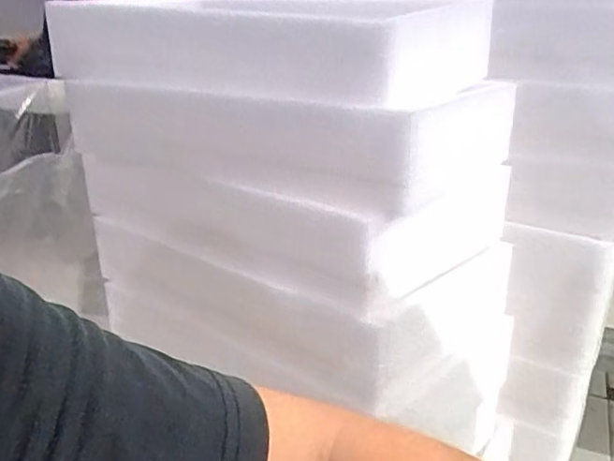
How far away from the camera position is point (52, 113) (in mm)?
1337

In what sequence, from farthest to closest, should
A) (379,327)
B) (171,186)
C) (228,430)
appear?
(171,186), (379,327), (228,430)

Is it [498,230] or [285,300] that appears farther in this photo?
[498,230]

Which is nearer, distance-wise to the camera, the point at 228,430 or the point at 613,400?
the point at 228,430

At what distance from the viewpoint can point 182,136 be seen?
0.734 meters

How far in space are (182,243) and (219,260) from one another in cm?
8.3

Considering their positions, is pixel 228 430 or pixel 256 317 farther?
pixel 256 317

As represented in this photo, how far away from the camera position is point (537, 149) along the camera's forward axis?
0.813 m

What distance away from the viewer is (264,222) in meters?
0.697

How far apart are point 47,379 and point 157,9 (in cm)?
63.2

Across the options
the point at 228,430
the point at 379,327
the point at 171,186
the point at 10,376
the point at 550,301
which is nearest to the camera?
the point at 10,376

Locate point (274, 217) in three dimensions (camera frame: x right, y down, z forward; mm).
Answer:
(-36, -14, 683)

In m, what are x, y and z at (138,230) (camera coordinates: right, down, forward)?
(-0.237, -0.001, 0.864)

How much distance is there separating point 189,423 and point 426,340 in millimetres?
474

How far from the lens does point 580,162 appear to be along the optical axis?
2.810ft

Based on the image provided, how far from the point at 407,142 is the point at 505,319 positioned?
0.452 metres

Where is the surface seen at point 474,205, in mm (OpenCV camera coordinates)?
(218, -32, 797)

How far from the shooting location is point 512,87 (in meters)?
0.745

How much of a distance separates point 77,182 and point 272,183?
74.2 cm

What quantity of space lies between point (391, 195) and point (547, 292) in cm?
44.1

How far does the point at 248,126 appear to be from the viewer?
0.669 metres

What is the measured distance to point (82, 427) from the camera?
22.9 centimetres

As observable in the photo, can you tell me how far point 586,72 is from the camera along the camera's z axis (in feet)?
2.564
